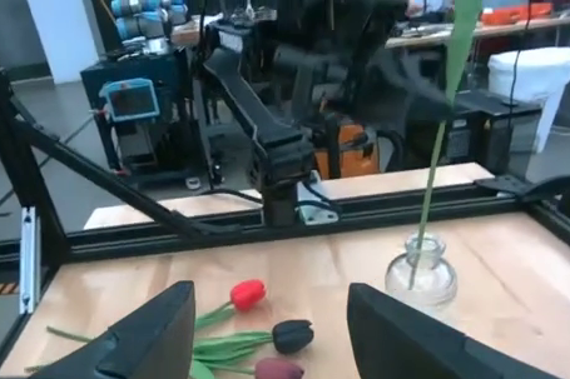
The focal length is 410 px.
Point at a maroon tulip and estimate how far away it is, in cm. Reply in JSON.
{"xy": [277, 373], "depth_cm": 38.6}
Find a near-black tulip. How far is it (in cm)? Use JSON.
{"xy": [293, 333], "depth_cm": 41.7}
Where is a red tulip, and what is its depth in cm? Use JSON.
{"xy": [247, 294], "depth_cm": 48.3}
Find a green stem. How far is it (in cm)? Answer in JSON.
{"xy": [211, 364], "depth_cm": 42.3}
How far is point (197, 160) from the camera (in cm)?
294.0
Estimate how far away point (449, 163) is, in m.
2.068
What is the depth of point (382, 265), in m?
0.537
